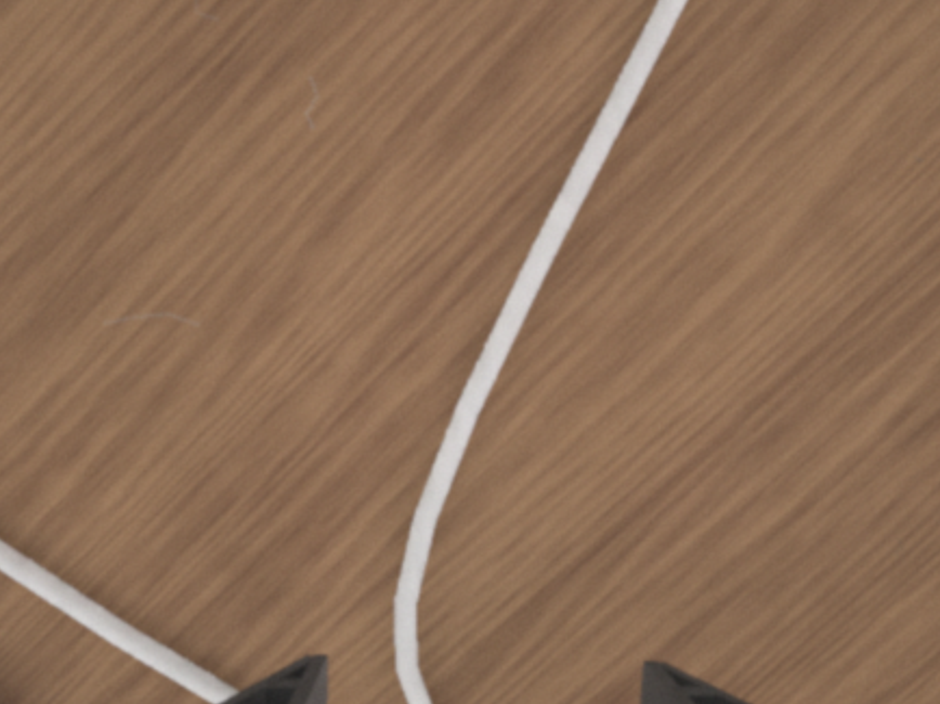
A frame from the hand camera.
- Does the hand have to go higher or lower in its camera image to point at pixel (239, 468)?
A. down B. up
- B
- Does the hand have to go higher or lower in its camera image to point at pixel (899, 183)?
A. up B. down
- A
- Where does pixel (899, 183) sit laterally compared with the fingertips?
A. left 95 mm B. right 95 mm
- B
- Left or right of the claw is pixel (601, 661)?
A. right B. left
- A
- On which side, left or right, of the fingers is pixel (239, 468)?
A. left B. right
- A
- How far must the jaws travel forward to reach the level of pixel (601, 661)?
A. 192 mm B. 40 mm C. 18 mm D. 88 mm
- C
